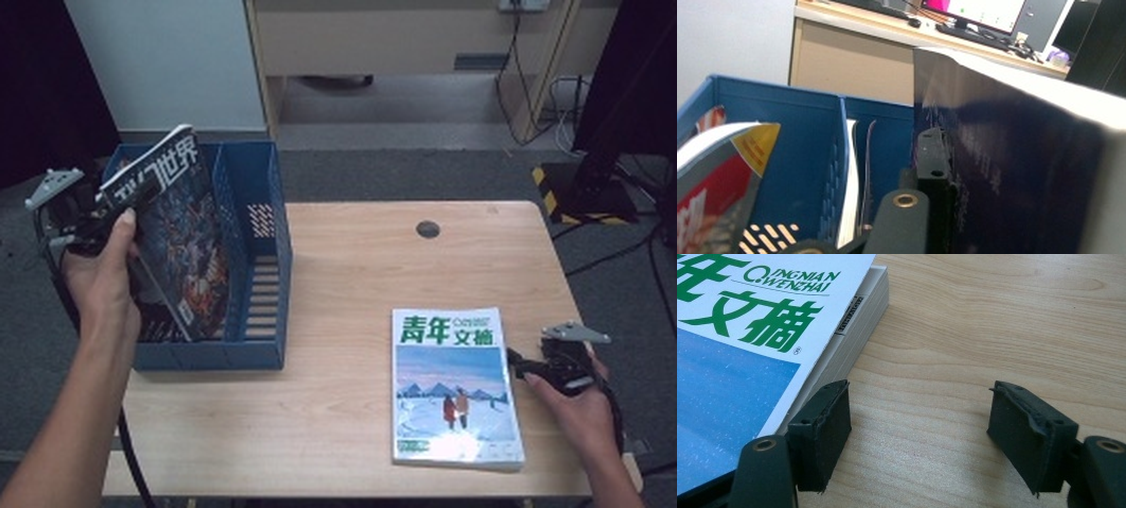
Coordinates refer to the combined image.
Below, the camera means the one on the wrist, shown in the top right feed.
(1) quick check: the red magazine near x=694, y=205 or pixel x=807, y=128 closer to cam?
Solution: the red magazine near x=694, y=205
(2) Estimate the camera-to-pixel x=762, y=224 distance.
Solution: 27.5 cm
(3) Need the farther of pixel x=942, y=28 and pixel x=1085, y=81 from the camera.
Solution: pixel x=942, y=28
